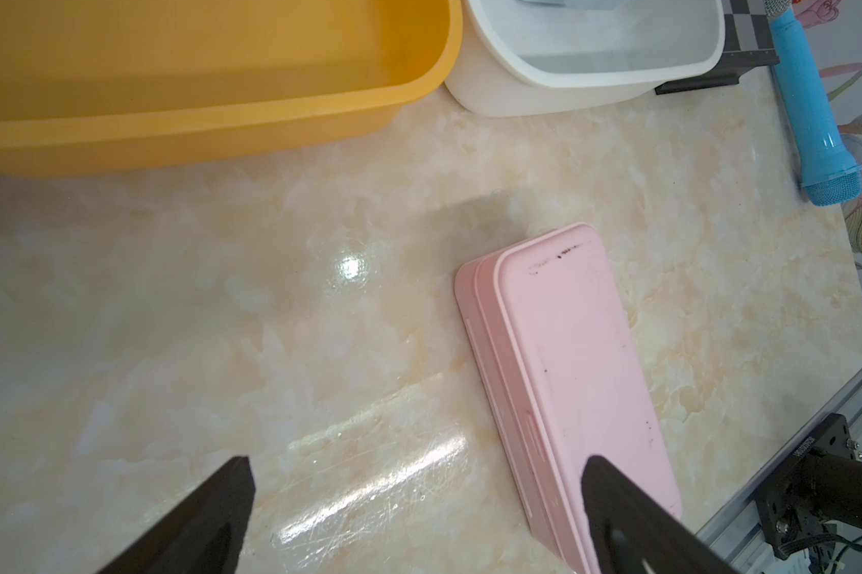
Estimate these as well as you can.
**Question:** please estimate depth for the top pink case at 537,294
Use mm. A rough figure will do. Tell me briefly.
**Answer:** Around 194 millimetres.

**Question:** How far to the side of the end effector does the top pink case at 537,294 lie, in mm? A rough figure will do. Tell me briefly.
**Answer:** Estimate: 67 millimetres right.

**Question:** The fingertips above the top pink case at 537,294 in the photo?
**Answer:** No.

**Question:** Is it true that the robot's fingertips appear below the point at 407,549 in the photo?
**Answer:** No.

